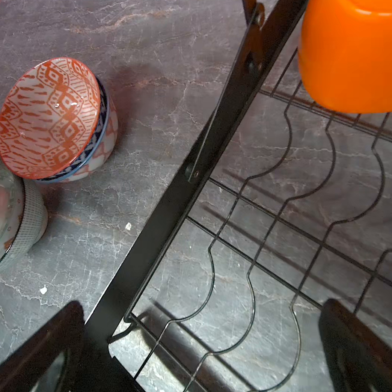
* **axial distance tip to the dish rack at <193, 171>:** 10.5 cm.
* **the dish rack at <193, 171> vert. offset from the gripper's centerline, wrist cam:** Up by 0.4 cm.
